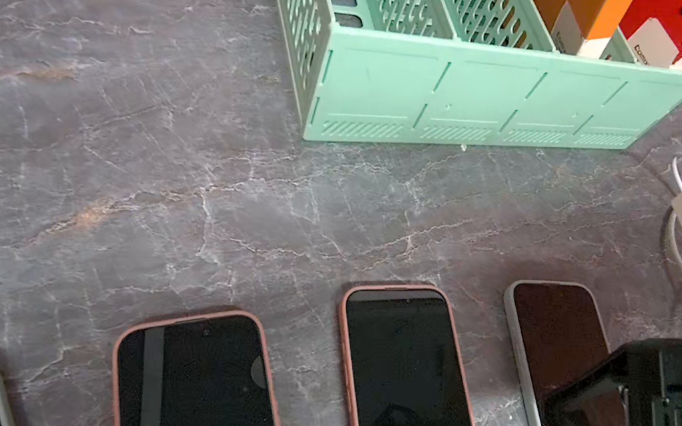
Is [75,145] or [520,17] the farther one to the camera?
[520,17]

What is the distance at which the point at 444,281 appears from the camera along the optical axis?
309 millimetres

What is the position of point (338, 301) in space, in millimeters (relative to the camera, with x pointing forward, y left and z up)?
(280, 1, -53)

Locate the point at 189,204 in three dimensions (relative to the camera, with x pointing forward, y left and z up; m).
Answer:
(0.286, 0.092, 0.003)

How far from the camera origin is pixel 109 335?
0.775ft

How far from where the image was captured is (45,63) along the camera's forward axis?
1.012ft

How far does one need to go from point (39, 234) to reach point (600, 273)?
0.390m

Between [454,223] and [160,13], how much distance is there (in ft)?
0.856

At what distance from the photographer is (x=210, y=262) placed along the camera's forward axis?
0.271 metres

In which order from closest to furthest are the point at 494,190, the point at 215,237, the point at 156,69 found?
the point at 215,237, the point at 156,69, the point at 494,190

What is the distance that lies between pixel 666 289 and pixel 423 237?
0.227 metres

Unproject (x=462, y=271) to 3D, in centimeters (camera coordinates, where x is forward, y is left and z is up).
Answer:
(31.7, -8.8, -4.0)

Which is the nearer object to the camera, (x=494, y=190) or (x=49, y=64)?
(x=49, y=64)

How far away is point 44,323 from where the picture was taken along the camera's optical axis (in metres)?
0.232

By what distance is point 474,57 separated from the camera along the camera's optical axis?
29.7cm

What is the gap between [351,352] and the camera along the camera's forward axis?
258 mm

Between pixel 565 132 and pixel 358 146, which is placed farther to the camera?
pixel 565 132

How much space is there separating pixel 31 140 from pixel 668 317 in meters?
0.471

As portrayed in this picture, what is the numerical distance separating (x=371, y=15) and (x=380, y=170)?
150 millimetres

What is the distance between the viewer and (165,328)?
23.6 centimetres

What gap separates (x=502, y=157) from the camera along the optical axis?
0.384 metres

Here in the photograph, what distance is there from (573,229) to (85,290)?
1.160 feet

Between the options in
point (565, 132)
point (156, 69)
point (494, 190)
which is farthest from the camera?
point (565, 132)
